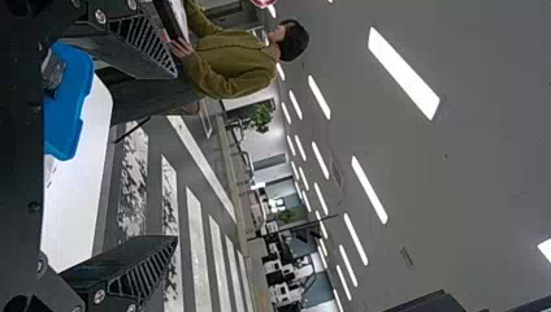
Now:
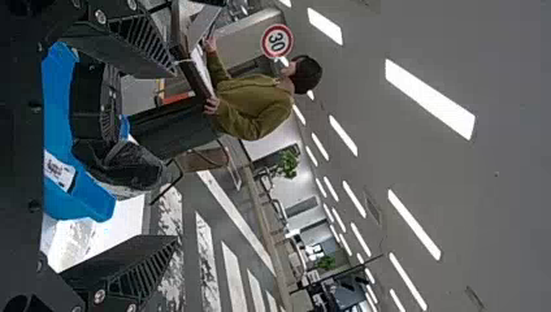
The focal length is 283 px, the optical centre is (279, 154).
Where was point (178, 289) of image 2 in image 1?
[139, 226]
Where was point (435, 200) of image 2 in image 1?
[392, 171]
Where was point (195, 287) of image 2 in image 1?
[156, 227]
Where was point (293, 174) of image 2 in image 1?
[265, 129]
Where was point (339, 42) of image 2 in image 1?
[329, 0]
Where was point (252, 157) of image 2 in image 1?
[226, 107]
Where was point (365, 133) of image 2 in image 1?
[340, 98]
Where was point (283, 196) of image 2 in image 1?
[253, 150]
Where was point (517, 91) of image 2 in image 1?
[480, 81]
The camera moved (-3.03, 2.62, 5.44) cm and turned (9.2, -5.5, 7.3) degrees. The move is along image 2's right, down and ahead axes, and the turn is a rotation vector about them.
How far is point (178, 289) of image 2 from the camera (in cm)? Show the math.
In image 1: (139, 226)
Lens distortion: small
With the camera's turn undone = (139, 226) rotated by (-9.2, 5.5, -7.3) degrees = (177, 289)
Shift in x = 177 - 178 = -1 px, too small to triangulate
Depth ≈ 224.2 cm
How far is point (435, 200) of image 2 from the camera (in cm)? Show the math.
In image 1: (392, 171)
Lens distortion: small
With the camera's turn undone = (392, 171) rotated by (-9.2, 5.5, -7.3) degrees = (432, 202)
Shift in x = 432 - 435 = -3 px, too small to triangulate
Depth ≈ 349.6 cm
